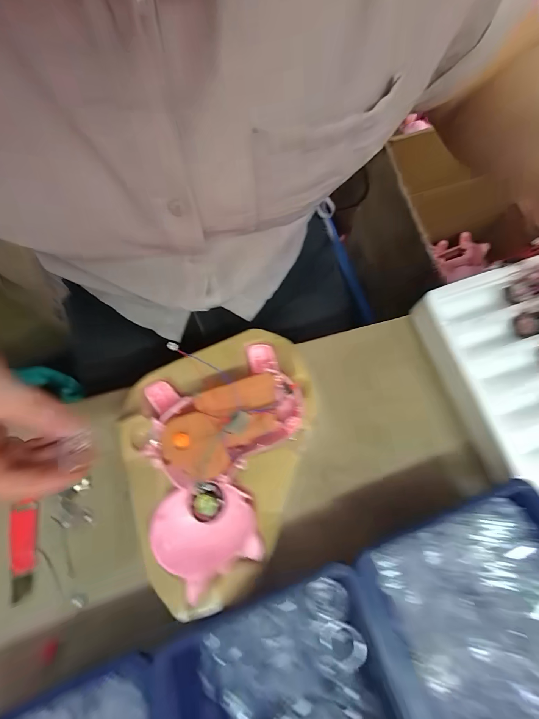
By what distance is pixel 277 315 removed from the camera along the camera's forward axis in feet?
1.24

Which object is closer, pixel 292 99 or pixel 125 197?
pixel 292 99

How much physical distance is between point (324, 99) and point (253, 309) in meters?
0.21

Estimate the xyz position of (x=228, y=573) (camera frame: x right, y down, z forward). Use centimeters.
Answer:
(-2.9, 15.3, 21.7)

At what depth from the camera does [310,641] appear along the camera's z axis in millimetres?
219

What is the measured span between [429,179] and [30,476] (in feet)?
2.09

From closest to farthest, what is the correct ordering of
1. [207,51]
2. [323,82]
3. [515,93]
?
1. [207,51]
2. [323,82]
3. [515,93]

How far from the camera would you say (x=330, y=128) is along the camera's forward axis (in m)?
0.18

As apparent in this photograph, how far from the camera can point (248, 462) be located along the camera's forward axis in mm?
230

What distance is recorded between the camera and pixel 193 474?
0.22 metres

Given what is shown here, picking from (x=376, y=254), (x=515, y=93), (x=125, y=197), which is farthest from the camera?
(x=376, y=254)

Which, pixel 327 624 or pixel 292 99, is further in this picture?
pixel 327 624

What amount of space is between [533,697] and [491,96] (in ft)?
1.48

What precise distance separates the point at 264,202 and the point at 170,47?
91 mm

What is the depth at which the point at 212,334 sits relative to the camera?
357 millimetres

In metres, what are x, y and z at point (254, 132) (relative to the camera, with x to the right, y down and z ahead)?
(-0.009, -0.132, 0.176)

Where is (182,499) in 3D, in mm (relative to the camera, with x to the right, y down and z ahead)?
(-66, 106, 228)

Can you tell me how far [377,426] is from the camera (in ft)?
0.94

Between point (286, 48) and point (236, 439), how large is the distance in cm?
22.8

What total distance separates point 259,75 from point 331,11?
4.3 centimetres

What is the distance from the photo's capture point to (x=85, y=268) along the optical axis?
0.867 feet

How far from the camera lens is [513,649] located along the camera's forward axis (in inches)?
7.77
